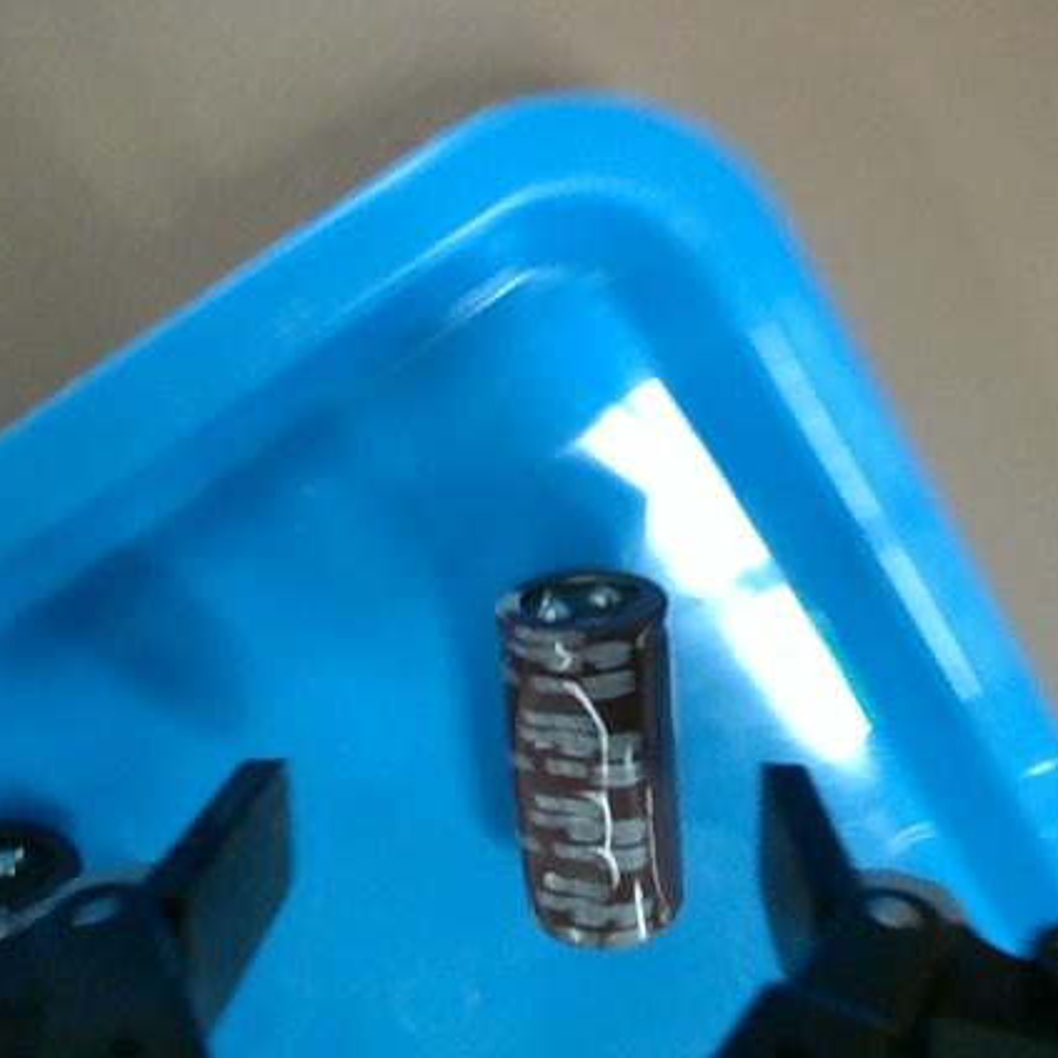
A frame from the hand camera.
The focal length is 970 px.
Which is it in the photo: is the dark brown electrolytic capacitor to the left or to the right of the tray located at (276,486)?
Right
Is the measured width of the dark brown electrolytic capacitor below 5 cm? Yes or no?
Yes
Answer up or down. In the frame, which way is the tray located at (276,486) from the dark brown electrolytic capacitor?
Up
